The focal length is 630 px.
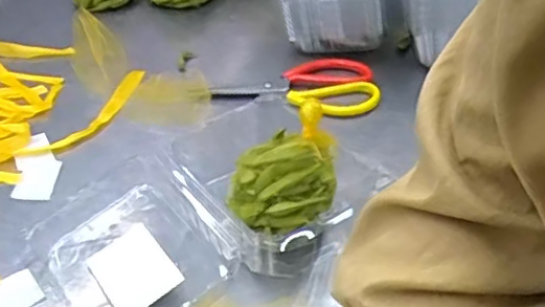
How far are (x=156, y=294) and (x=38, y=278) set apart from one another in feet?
0.350

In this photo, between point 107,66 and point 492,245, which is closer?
point 492,245

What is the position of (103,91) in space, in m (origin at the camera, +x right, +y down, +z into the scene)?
(-0.208, -0.076, 0.761)

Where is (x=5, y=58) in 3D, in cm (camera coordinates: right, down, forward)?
(-34.9, -12.5, 79.7)

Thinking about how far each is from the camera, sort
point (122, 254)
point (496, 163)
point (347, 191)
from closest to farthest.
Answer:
point (496, 163) < point (122, 254) < point (347, 191)

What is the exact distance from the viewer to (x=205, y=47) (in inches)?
33.51

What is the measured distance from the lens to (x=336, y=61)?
810 mm

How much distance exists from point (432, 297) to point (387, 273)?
25 mm

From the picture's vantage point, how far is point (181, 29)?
2.952 feet

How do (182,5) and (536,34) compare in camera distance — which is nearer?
(536,34)

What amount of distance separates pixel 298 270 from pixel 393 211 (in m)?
0.206

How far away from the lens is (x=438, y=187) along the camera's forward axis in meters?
0.329

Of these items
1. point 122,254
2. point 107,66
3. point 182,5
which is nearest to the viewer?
point 122,254

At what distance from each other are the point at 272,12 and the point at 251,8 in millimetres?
42

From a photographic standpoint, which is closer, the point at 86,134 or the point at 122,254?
the point at 122,254

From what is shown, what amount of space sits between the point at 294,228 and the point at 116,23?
497mm

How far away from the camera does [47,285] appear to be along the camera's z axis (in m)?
0.526

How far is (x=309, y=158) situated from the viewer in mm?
542

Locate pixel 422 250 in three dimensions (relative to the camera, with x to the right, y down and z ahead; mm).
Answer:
(77, 50, 343)

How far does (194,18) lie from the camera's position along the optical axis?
0.938m

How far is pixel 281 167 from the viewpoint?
1.766 feet

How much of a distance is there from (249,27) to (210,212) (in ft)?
1.278

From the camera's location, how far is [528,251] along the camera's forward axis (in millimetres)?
329
